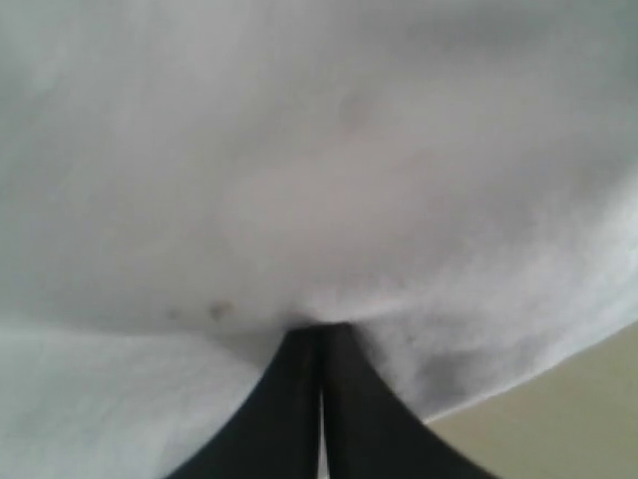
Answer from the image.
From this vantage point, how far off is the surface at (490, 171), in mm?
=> Around 110 mm.
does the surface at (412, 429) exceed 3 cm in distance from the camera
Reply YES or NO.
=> YES.
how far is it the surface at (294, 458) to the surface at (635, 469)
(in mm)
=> I get 96 mm.
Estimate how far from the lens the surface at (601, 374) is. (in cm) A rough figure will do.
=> About 12 cm.
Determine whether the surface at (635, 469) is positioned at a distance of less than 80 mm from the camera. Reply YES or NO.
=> NO.
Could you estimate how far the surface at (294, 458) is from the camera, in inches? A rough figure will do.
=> About 3 in.
